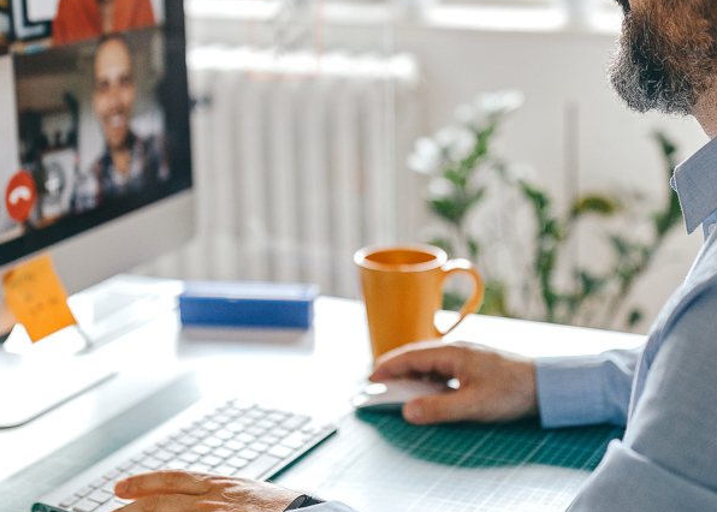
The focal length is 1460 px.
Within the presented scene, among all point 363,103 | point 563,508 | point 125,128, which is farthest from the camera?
point 363,103

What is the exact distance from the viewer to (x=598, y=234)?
3025 millimetres

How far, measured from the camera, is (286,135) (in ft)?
10.1

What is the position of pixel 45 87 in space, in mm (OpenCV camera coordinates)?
(-314, -170, 1467)

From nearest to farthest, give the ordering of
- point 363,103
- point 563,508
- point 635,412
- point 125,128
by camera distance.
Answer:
point 635,412, point 563,508, point 125,128, point 363,103

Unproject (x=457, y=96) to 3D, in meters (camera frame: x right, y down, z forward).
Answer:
(0.21, -0.34, 3.10)

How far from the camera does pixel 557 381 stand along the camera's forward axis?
137 centimetres

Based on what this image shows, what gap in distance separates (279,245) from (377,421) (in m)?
1.80

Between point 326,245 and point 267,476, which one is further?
point 326,245

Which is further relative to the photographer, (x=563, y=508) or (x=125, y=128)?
(x=125, y=128)

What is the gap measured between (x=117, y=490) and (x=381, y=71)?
1.96 m

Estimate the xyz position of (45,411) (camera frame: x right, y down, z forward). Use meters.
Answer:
(-0.31, 0.15, 1.45)

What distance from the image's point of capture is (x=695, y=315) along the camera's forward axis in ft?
2.92

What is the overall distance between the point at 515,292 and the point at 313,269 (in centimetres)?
44

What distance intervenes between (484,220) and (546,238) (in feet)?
0.97

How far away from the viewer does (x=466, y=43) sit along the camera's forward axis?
3.06m

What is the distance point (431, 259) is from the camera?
1538 mm

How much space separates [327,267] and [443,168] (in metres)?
0.48

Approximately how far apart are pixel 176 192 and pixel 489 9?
162cm

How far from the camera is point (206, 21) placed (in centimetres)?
329

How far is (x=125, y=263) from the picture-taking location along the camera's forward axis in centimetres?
164

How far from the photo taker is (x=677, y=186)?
1089mm

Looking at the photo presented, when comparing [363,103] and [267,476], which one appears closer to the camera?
[267,476]
